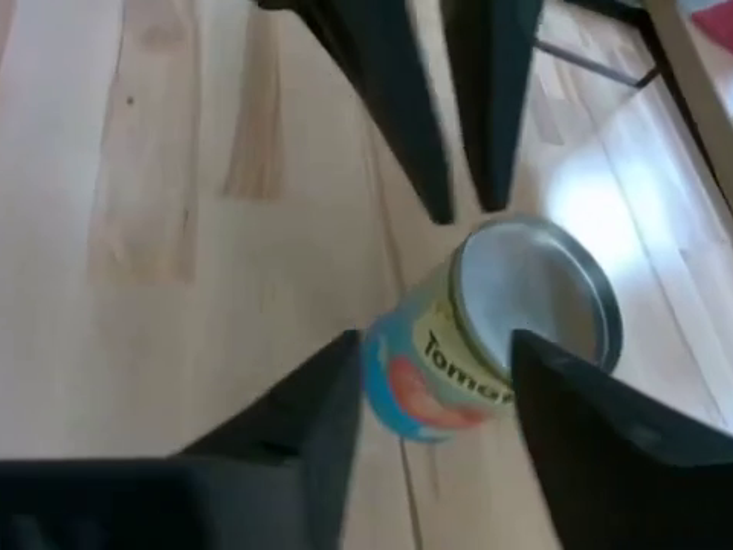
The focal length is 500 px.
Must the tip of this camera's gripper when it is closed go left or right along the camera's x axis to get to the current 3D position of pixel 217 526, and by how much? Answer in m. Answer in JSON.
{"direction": "left", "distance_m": 0.030}

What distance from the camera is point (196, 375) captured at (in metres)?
0.210

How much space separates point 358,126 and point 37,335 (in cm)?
20.2

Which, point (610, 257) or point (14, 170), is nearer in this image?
point (14, 170)

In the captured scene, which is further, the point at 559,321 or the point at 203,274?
the point at 203,274

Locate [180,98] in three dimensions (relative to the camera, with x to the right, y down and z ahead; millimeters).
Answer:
(-98, -94, 272)

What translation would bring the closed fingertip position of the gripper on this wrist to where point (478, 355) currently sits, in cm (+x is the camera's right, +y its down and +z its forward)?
(1.7, 0.7, 4.7)

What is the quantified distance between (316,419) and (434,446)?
17.9cm

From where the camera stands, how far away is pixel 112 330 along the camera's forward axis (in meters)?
0.207

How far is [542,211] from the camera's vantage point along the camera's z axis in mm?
335

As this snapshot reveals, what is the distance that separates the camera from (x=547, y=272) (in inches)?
6.96

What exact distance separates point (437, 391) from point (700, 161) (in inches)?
16.48

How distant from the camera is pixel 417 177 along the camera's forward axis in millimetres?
118

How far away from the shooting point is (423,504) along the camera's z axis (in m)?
0.218

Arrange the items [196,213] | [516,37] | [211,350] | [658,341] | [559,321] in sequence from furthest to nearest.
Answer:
[658,341], [196,213], [211,350], [559,321], [516,37]

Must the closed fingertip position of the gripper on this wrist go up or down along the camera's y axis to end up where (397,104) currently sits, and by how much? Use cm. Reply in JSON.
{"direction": "up", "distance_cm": 5.7}

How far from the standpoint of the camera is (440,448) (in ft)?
0.763

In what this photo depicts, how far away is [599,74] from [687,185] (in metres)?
0.131

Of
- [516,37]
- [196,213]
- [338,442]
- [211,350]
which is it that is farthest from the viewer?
[196,213]

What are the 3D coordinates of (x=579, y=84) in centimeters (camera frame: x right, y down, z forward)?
(18.9, -16.8, 42.8)

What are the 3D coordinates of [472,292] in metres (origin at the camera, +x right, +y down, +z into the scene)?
(0.034, 0.006, 0.159)

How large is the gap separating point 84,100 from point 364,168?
0.145 metres

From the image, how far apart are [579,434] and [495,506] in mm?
179

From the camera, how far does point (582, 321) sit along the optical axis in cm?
17.2

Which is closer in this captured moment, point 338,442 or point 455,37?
point 338,442

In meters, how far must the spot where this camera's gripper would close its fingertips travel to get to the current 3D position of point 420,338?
0.074

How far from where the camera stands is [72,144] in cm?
23.8
